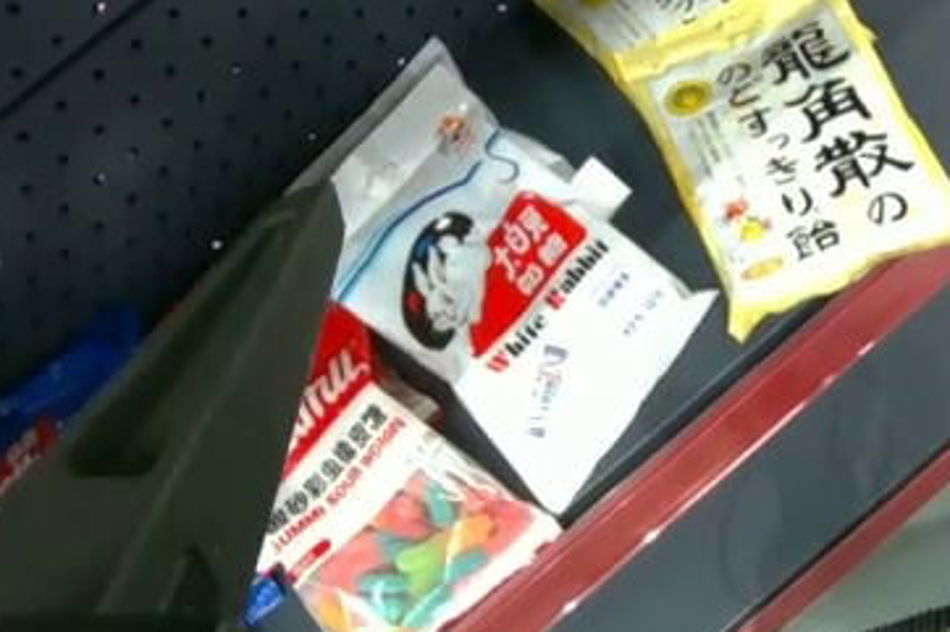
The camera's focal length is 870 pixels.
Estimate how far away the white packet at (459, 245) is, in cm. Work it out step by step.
Real size ≈ 20.8 cm
Opposite edges: (354, 149), (635, 405)
Size in the image = √((635 − 354)² + (405 − 149)²) = 380 px
Distance from the camera = focal length × real size ÷ size in the image = 870 × 20.8 ÷ 380 = 47.6 cm
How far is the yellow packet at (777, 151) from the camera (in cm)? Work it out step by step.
Real size ≈ 12.1 cm
Opposite edges: (683, 194), (895, 98)
Size in the image = √((895 − 683)² + (194 − 98)²) = 233 px
Distance from the camera = focal length × real size ÷ size in the image = 870 × 12.1 ÷ 233 = 45.2 cm
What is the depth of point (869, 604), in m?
0.815
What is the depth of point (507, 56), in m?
0.565
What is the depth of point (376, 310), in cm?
46.1
